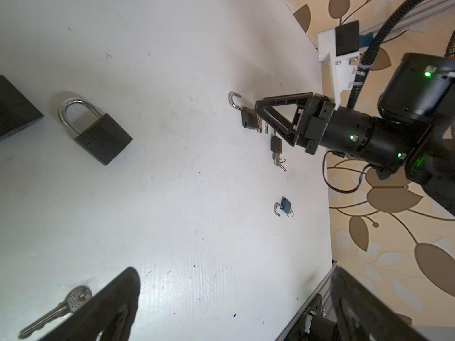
[request] how should u move the fingers to reach the key located at column 80, row 295 (side, height, depth)
[reply] 12.1 cm left / 6.1 cm down / 3.2 cm forward
[request] how should u move the fingers to reach the padlock located at column 104, row 139 (side, height, depth)
[reply] 10.8 cm left / 3.8 cm up / 9.3 cm forward
